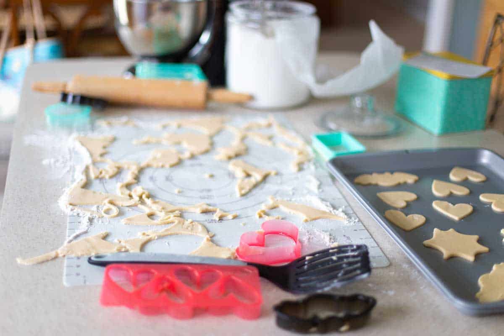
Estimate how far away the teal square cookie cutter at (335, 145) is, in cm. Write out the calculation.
Opposite edges: (311, 136), (365, 150)
Actual span parallel to the image plane ≈ 9.1 cm
Apparent span = √((365 - 311)² + (150 - 136)²) = 56 px
Focal length ≈ 530 px
Depth = focal length · actual span / apparent span = 530 · 9.1 / 56 = 86.1 cm
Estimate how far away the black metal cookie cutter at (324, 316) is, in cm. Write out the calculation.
Opposite edges: (273, 309), (373, 309)
Actual span parallel to the image plane ≈ 9.0 cm
Apparent span = 373 - 273 = 100 px
Depth = focal length · actual span / apparent span = 530 · 9.0 / 100 = 47.7 cm
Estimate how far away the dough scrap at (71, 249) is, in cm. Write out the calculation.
Opposite edges: (16, 260), (120, 244)
Actual span parallel to the image plane ≈ 11.4 cm
Apparent span = √((120 - 16)² + (260 - 244)²) = 105 px
Depth = focal length · actual span / apparent span = 530 · 11.4 / 105 = 57.5 cm
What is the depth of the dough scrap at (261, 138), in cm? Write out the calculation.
Opposite edges: (246, 134), (273, 142)
Actual span parallel to the image plane ≈ 4.8 cm
Apparent span = √((273 - 246)² + (142 - 134)²) = 28 px
Depth = focal length · actual span / apparent span = 530 · 4.8 / 28 = 90.9 cm
